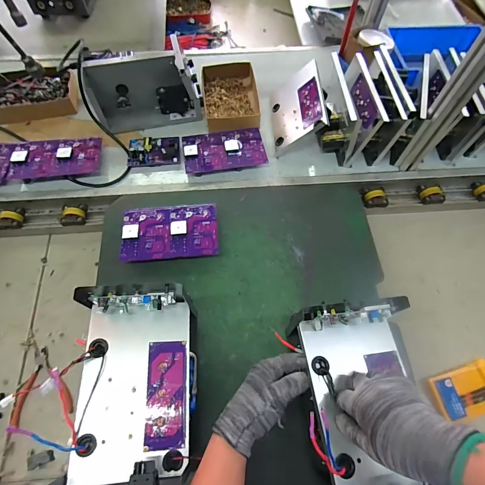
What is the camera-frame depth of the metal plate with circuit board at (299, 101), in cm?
79.8
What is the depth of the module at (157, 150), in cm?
78.0
